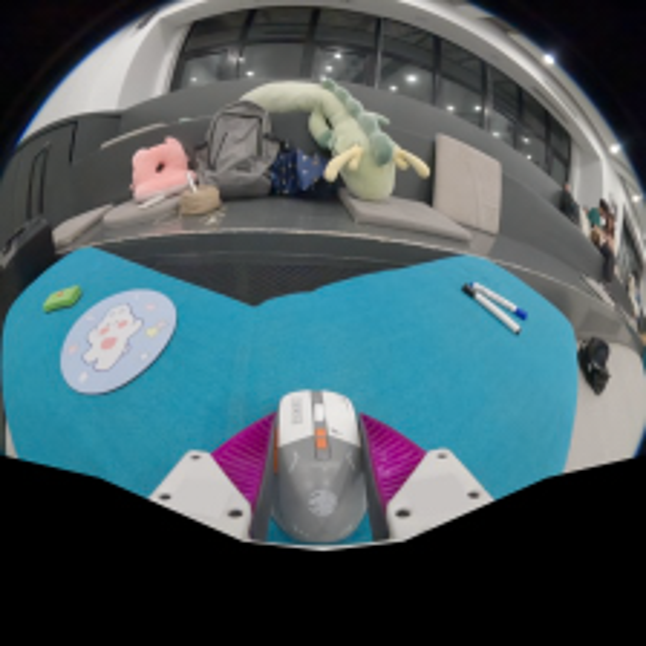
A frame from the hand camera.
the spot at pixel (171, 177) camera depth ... 30in
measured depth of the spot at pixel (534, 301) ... 20in
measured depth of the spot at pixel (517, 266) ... 29in
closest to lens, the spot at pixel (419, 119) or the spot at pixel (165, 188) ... the spot at pixel (165, 188)
